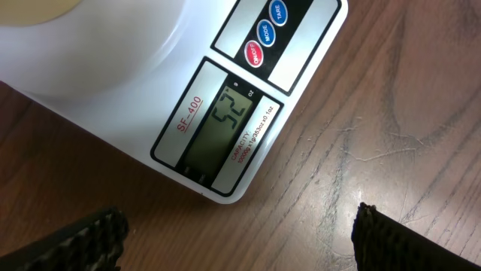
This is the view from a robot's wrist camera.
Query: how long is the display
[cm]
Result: around 5.3 centimetres
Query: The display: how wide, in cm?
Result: around 1.9 centimetres
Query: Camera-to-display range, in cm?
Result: around 14.8 centimetres
